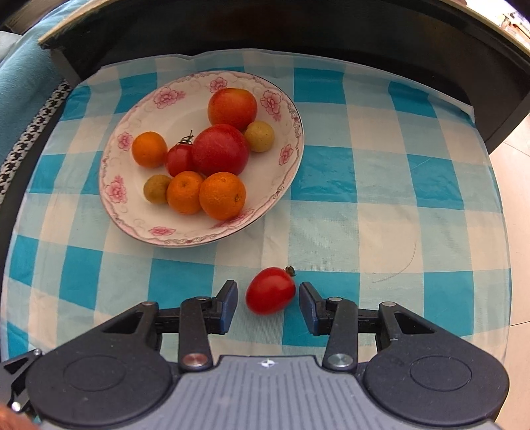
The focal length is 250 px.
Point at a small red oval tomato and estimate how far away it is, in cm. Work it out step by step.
Position in the image: (271, 290)
Edges: (246, 291), (295, 290)
Apparent span = sqrt((295 - 246)**2 + (291 - 290)**2) = 49 px
Real span ~ 2.9 cm
Depth = focal length * real span / apparent span = 250 * 2.9 / 49 = 14.8 cm
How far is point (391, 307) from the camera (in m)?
0.085
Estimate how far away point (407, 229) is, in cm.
18.4
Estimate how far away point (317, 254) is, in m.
0.186
